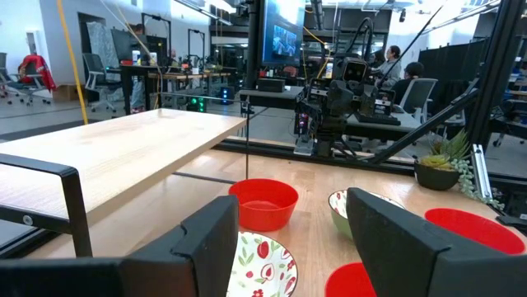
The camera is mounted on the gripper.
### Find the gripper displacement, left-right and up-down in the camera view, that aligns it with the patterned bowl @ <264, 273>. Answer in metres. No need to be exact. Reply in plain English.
0.01 m left and 0.18 m down.

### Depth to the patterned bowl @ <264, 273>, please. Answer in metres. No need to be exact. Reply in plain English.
The camera is 0.31 m from the patterned bowl @ <264, 273>.

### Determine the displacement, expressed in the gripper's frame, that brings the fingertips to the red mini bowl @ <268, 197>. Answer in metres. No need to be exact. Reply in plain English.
In the end effector's own frame, reaching the red mini bowl @ <268, 197> takes a move of 0.01 m left, 0.19 m down and 0.34 m forward.

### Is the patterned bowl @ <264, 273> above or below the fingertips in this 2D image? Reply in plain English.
The patterned bowl @ <264, 273> appears below the fingertips in the 2D image.

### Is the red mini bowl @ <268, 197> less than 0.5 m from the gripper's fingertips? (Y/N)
Y.

